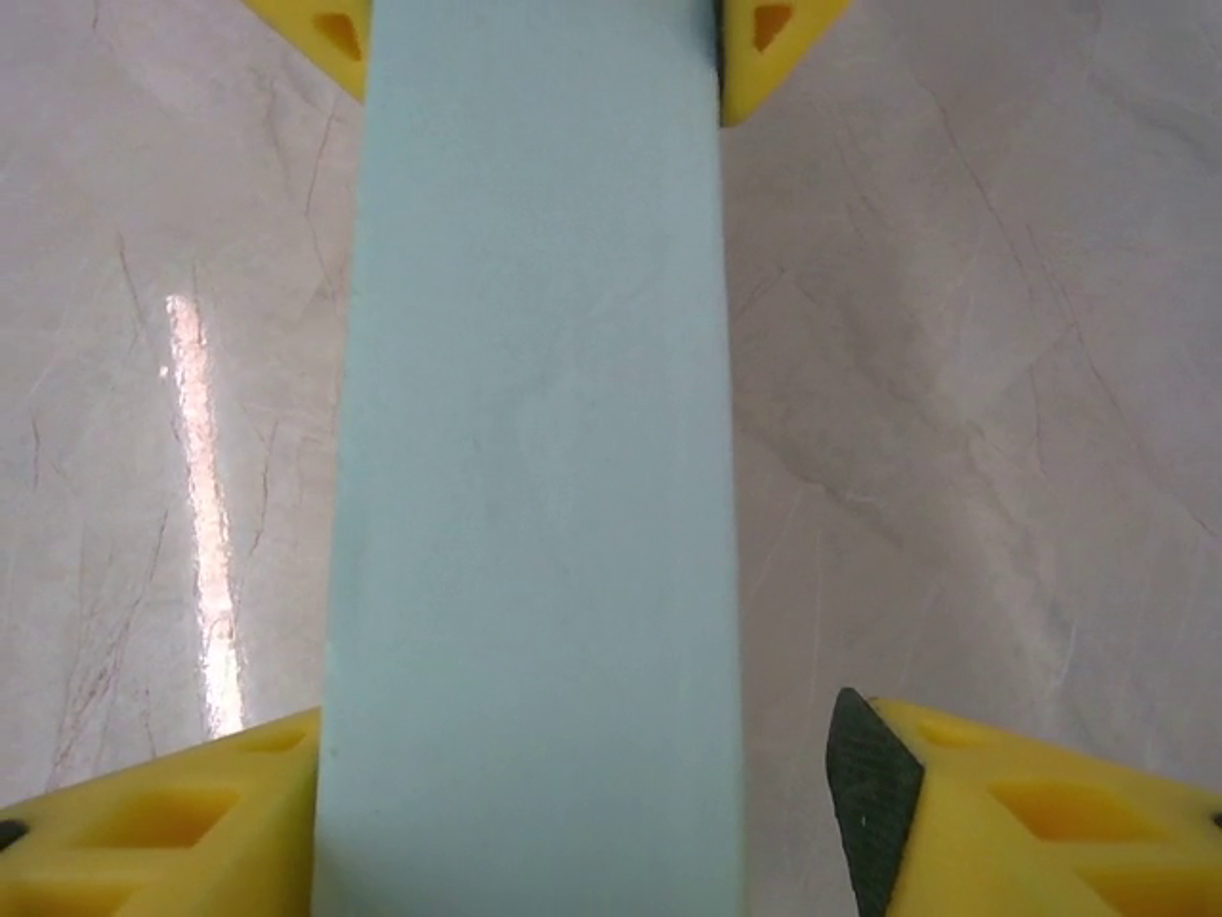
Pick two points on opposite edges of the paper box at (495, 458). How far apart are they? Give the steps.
Physical size ≈ 4.1 cm
Edges: (338, 458), (732, 458)
Size in the image = 732 - 338 = 394 px
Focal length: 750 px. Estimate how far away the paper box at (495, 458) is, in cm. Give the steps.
Depth = focal length × physical size / size in the image = 750 × 4.1 / 394 = 7.8 cm
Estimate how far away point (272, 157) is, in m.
0.20
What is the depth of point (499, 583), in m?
0.07
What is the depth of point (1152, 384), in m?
0.19
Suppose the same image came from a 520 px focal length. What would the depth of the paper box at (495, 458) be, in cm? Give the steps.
Depth = focal length × physical size / size in the image = 520 × 4.1 / 394 = 5.4 cm
